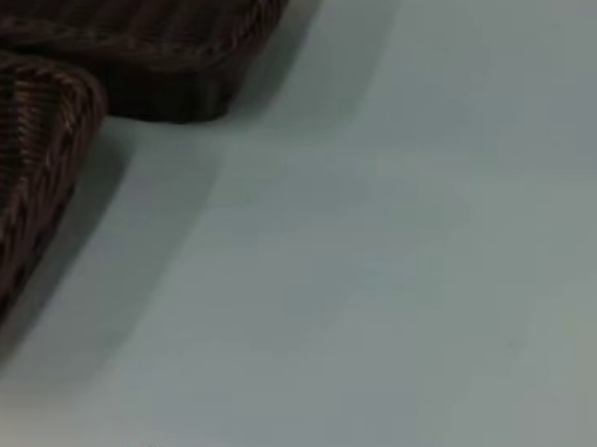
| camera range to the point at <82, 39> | 55.3 cm |
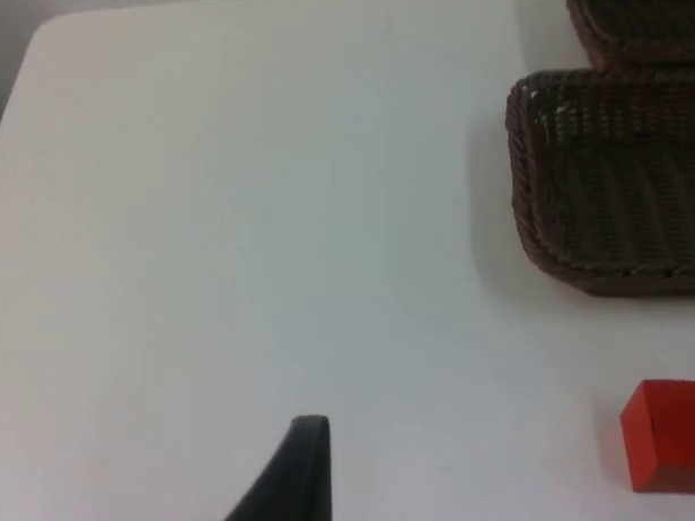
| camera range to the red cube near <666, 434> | 36.1 cm |
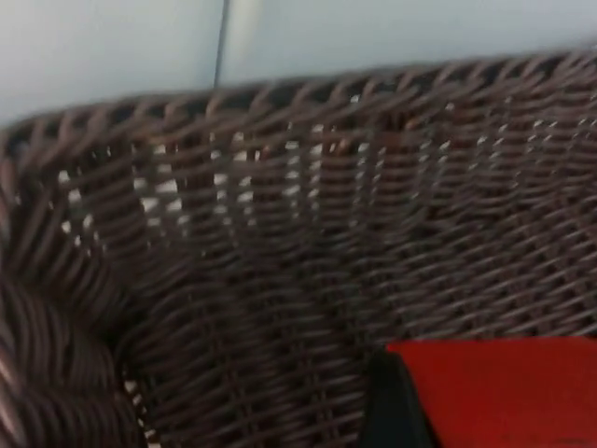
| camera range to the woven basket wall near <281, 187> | 17.7 cm |
